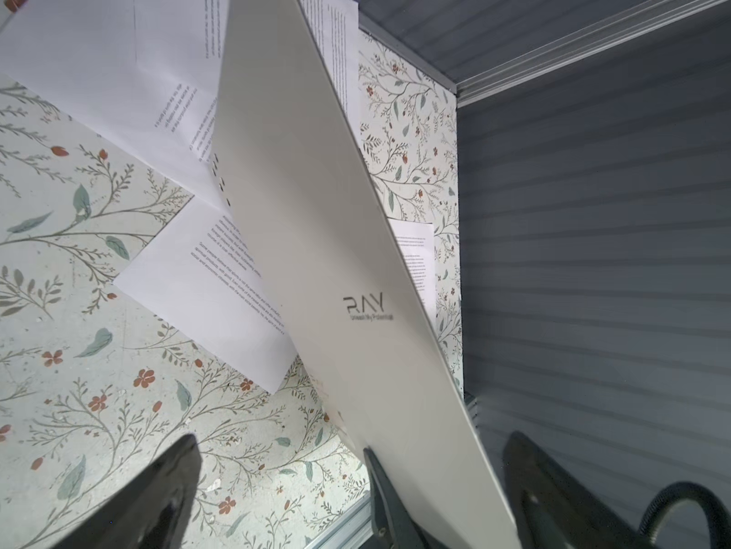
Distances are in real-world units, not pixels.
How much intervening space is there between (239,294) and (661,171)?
0.724 meters

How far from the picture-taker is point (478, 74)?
0.736m

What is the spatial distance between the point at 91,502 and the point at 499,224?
0.806 meters

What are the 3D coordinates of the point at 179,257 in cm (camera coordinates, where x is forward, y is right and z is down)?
(29.6, -18.5, -1.6)

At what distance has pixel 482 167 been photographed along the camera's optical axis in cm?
77.6

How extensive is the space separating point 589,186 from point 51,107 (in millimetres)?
804

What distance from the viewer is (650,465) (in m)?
0.601

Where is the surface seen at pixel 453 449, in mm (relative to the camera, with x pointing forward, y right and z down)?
(146, 41, 76)

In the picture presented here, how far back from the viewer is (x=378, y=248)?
12.8 cm

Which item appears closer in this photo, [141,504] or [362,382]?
[141,504]

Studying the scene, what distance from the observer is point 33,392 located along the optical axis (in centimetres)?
22.1

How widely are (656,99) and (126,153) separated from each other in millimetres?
806

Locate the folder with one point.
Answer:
(325, 220)

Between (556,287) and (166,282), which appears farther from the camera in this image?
(556,287)

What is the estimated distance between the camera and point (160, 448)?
285mm

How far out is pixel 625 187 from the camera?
59.9cm

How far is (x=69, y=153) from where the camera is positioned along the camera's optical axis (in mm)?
238

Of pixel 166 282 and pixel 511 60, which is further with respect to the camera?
pixel 511 60
